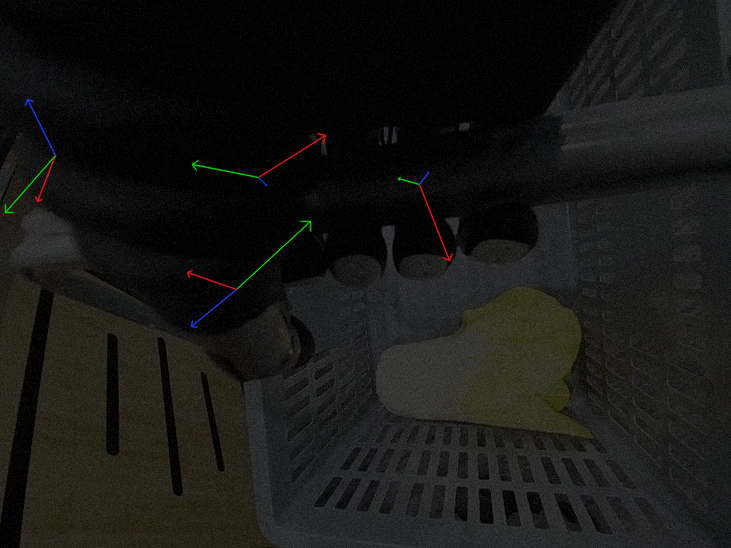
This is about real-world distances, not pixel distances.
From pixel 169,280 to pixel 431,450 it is twenty-eight centimetres.
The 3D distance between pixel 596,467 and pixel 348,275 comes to twenty-six centimetres.
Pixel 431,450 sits twenty-eight centimetres from the camera.
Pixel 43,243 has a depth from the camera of ten centimetres.
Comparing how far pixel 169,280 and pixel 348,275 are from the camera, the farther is pixel 348,275.
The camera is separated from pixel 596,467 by twenty-four centimetres.
